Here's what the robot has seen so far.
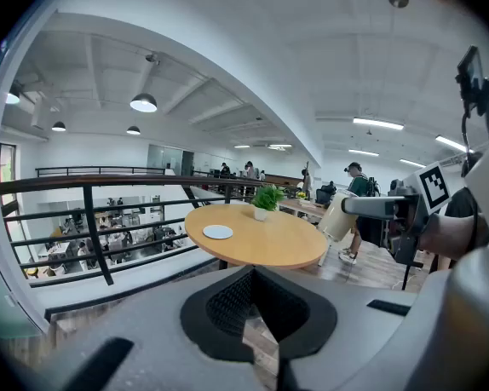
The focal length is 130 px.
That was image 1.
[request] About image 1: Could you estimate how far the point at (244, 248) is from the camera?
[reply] 53.5 cm
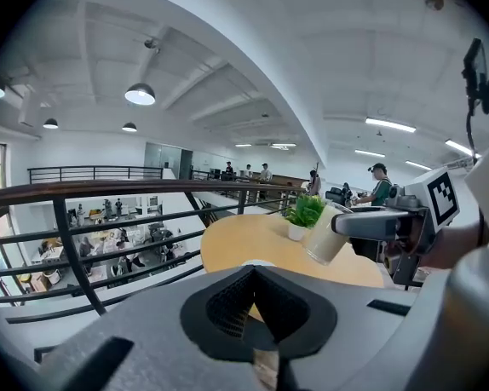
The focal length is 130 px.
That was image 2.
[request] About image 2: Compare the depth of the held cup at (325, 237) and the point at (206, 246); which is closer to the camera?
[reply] the held cup at (325, 237)
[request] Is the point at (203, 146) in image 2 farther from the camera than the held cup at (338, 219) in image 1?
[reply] yep
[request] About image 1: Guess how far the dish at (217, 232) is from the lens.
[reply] 62.7 cm
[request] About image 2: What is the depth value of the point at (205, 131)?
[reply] 640.8 cm
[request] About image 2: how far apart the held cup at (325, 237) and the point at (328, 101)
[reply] 428.8 cm
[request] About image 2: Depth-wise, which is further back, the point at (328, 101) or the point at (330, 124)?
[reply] the point at (330, 124)
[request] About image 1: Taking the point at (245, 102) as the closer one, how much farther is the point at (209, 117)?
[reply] 141.2 cm
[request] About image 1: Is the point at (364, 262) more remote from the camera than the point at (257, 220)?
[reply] yep
